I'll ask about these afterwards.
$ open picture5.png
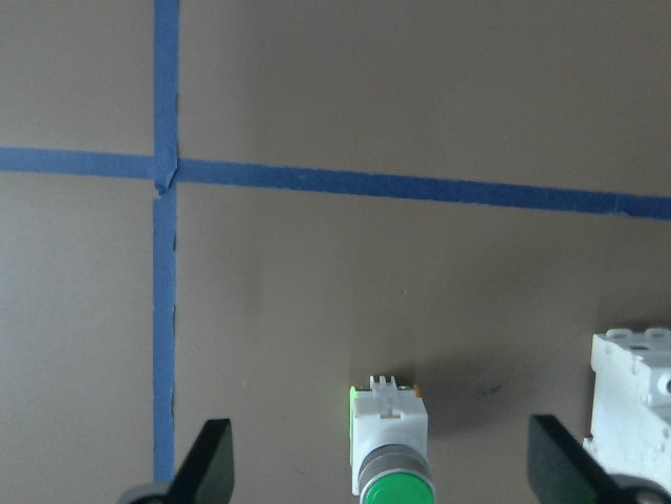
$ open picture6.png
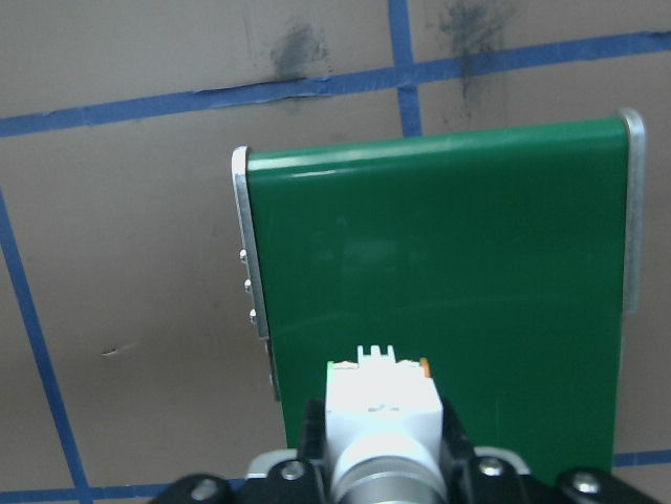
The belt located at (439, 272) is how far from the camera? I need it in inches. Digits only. 8.0
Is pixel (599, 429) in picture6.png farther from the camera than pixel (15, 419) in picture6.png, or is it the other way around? pixel (15, 419) in picture6.png
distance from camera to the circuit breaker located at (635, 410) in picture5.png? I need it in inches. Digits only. 7.5
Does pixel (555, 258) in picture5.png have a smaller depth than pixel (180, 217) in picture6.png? yes
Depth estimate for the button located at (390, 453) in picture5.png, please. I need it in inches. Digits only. 6.9
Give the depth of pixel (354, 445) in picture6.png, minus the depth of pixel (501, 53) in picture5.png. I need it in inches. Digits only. -2.8
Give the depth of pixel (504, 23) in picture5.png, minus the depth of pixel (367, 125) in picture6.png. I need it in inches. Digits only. -2.4
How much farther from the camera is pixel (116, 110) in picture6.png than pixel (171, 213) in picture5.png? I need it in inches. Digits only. 2.1
